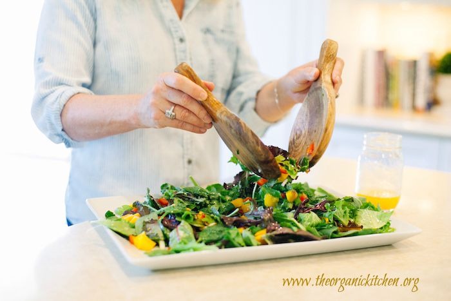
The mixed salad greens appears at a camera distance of 46.6 inches.
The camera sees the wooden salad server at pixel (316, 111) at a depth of 50.9 inches.
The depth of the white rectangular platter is 41.3 inches.
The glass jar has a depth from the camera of 52.8 inches.
